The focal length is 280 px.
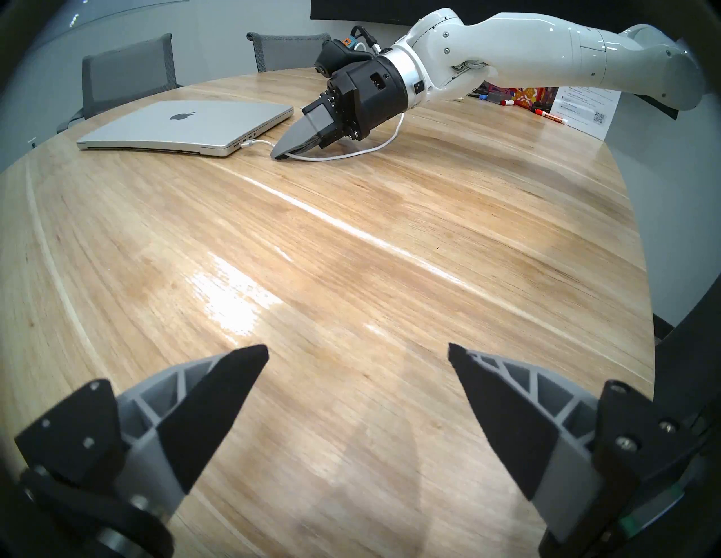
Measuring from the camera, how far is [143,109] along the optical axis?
43.7 centimetres

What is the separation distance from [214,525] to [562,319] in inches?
9.43

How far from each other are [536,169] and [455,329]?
0.39m

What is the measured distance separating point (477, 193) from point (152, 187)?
0.36m

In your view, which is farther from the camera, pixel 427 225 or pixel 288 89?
pixel 288 89

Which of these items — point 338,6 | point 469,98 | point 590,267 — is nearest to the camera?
point 590,267

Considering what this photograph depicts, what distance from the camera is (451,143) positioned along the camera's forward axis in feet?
1.43

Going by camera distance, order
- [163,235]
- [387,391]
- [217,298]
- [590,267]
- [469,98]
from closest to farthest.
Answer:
[387,391] → [217,298] → [163,235] → [590,267] → [469,98]

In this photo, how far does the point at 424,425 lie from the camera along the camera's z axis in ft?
0.42

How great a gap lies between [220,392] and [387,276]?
0.14m

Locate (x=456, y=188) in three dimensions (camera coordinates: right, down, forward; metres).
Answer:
(0.116, -0.105, 0.316)

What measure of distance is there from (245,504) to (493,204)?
0.33 m

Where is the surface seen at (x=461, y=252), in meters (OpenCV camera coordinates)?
(0.087, -0.021, 0.228)

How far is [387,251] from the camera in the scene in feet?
0.72

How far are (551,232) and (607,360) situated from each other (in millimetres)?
155

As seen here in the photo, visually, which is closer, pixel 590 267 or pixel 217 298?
pixel 217 298

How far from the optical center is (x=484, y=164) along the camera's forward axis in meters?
0.39

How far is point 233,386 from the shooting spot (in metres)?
0.09

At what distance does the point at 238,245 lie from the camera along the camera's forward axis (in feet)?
0.69

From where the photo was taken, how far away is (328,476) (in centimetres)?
11.0

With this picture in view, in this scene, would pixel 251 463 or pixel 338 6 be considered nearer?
pixel 251 463

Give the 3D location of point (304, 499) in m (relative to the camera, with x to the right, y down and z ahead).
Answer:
(-0.022, 0.092, 0.102)

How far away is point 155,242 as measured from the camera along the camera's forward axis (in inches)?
7.97
